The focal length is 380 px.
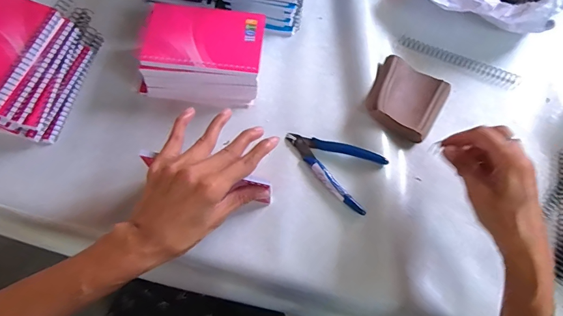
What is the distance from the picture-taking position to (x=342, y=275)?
40.9cm

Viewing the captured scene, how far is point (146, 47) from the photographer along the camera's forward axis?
0.427m

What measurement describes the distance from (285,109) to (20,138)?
31.8 centimetres

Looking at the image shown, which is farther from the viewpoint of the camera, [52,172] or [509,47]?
[509,47]

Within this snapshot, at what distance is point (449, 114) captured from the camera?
482mm

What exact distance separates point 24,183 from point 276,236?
297 mm

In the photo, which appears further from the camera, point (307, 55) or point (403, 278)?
point (307, 55)

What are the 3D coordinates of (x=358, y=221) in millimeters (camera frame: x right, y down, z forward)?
(86, 71, 427)

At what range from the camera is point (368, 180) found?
0.442 m

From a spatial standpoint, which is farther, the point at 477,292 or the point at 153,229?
the point at 477,292

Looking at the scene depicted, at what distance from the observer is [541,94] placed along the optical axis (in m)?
0.495

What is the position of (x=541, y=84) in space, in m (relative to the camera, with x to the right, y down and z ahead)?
(0.341, -0.096, 0.501)

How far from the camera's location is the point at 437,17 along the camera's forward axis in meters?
0.535

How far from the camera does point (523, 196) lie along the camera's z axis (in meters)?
0.320

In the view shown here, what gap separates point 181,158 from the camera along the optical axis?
1.152 ft

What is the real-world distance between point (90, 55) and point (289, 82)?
25.4 centimetres

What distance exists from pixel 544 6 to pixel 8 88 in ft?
1.955

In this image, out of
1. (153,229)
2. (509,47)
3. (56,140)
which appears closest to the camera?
(153,229)

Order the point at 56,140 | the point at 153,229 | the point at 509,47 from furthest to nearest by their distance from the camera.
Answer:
the point at 509,47 → the point at 56,140 → the point at 153,229

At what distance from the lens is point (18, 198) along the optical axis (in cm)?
43.7

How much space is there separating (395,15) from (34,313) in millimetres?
529

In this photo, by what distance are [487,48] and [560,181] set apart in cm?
19.8

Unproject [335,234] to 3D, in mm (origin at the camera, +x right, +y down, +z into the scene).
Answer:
(59, 85, 423)
